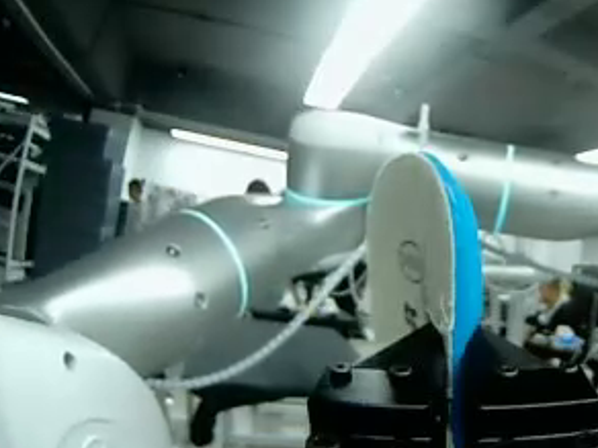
**Question:** Find the distance between the spot at pixel [566, 129] and the camera. (Unit: meters) Reply in plain English.
**Answer:** The spot at pixel [566, 129] appears at a camera distance of 4.32m.

**Question:** Could you estimate how far the spot at pixel [326, 15] is from the camera? (Unit: meters) Reply in plain English.
**Answer:** In camera coordinates, the spot at pixel [326, 15] has a depth of 3.50m.

**Question:** I want the one farther from the camera, the spot at pixel [558, 354] or the spot at pixel [455, 74]. Reply in plain English.
**Answer:** In terms of distance to the camera, between the spot at pixel [558, 354] and the spot at pixel [455, 74] the larger belongs to the spot at pixel [455, 74].

**Question:** is the spot at pixel [199, 131] more distant from the lens than the spot at pixel [156, 3]
**Answer:** yes

**Question:** Let me know whether the spot at pixel [148, 136] is farther from the camera than 3.9m.
**Answer:** yes

